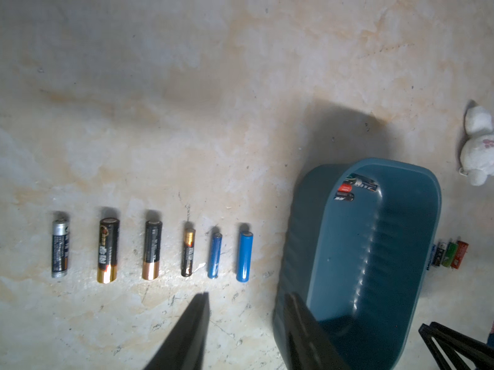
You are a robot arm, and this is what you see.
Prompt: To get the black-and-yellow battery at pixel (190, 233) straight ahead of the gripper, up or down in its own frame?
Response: down

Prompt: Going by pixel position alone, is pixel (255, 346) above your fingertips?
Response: no

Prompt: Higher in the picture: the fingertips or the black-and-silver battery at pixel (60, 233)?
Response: the black-and-silver battery at pixel (60, 233)

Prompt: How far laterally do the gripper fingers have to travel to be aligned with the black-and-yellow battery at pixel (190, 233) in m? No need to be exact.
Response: 0.06 m to the left

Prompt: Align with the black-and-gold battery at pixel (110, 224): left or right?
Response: left

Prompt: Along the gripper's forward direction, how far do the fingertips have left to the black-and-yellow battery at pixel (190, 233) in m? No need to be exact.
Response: about 0.09 m

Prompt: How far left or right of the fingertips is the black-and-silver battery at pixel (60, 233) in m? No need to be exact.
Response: 0.15 m to the left

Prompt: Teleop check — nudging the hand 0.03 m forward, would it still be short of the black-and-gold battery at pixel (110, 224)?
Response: yes

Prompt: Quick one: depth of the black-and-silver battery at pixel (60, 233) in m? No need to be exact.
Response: about 0.16 m

